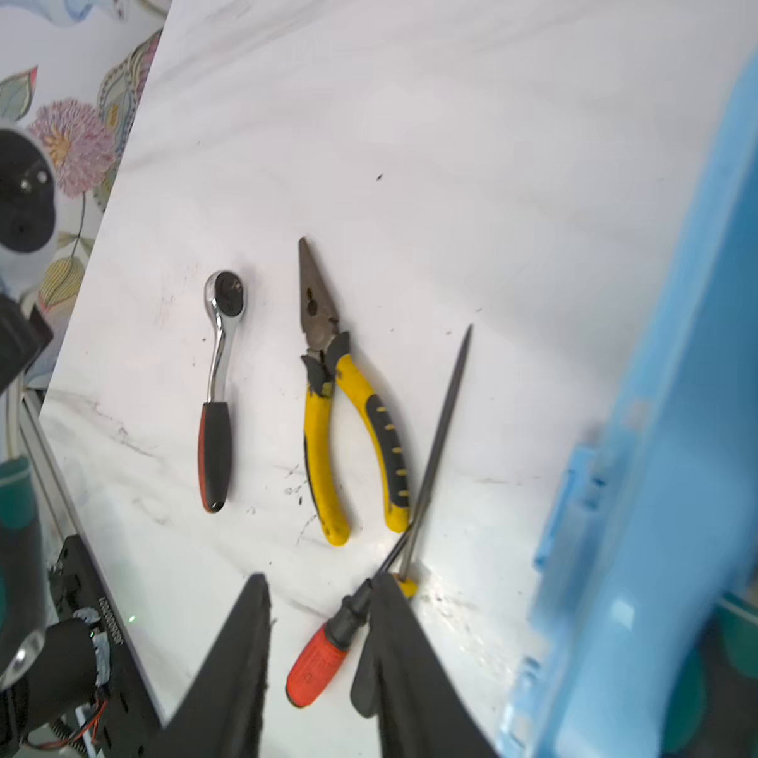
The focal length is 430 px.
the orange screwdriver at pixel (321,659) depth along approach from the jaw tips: 0.06 m.
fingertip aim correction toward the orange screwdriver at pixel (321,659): 0.00 m right, 0.13 m down.
